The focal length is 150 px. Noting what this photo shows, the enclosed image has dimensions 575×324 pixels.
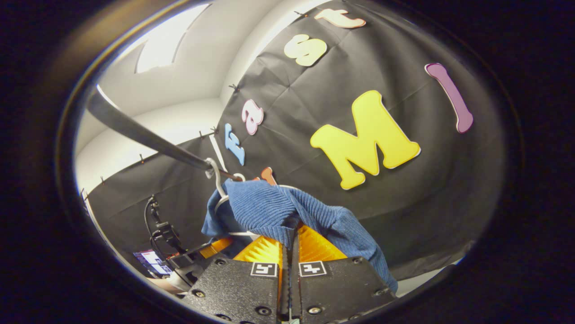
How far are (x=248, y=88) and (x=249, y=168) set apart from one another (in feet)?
2.005

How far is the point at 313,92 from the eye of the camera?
52.8 centimetres

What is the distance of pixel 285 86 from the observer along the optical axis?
615 millimetres

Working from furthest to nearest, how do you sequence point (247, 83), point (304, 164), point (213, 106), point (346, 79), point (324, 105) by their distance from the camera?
point (213, 106) → point (247, 83) → point (304, 164) → point (324, 105) → point (346, 79)

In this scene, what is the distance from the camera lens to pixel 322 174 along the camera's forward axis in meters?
0.594

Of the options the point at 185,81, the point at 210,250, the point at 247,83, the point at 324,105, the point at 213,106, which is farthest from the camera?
the point at 213,106

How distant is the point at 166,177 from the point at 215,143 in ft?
2.257

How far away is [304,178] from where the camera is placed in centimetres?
66.2

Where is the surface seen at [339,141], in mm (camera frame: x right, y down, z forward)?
(188, -99, 504)

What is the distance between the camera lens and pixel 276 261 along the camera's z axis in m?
0.071

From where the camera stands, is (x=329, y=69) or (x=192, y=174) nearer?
(x=329, y=69)

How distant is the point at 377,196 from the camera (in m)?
0.450

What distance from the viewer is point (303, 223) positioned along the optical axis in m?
0.123

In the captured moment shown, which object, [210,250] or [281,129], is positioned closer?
[210,250]

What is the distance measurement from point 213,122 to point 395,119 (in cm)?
229.9

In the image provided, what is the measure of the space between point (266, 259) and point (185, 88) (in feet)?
8.354

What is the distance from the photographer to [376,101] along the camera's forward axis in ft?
1.198

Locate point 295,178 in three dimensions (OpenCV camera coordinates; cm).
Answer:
(3.4, 7.4, 70.0)

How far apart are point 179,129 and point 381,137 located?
2.376 metres

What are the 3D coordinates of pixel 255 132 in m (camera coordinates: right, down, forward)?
(-0.199, -0.228, 0.829)

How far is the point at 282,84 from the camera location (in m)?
0.624

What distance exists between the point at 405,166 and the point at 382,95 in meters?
0.276
